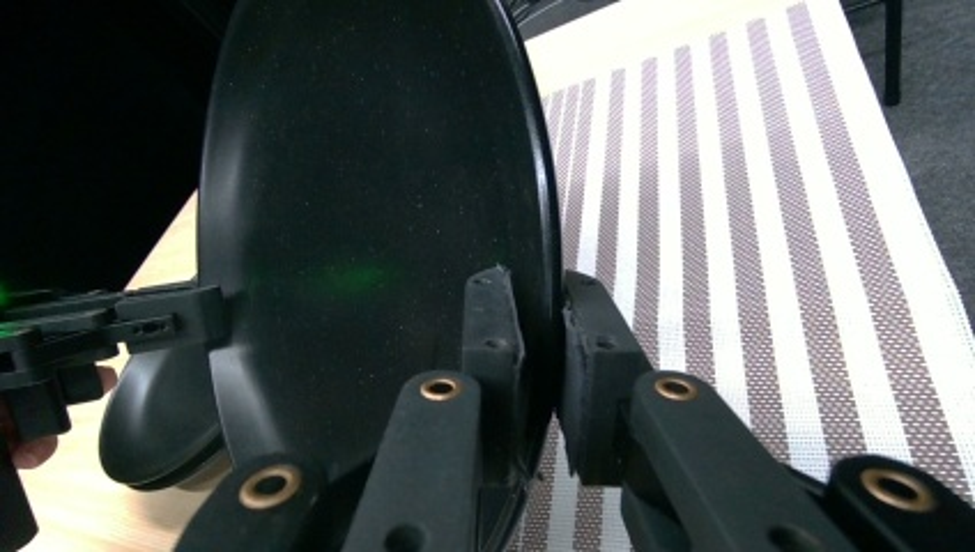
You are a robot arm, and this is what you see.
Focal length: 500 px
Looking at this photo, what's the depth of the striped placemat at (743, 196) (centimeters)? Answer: 25.1 centimetres
